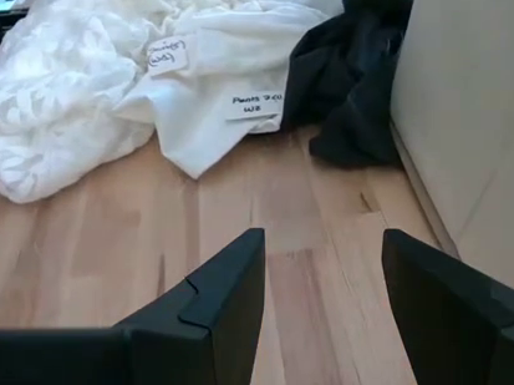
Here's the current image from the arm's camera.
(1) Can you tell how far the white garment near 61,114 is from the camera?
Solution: ~30.7 cm.
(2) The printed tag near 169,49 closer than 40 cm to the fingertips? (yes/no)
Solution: Yes.
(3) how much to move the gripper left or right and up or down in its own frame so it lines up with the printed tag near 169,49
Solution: Left: 11.4 cm / up: 3.6 cm.
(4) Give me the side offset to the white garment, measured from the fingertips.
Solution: Left: 18.3 cm.
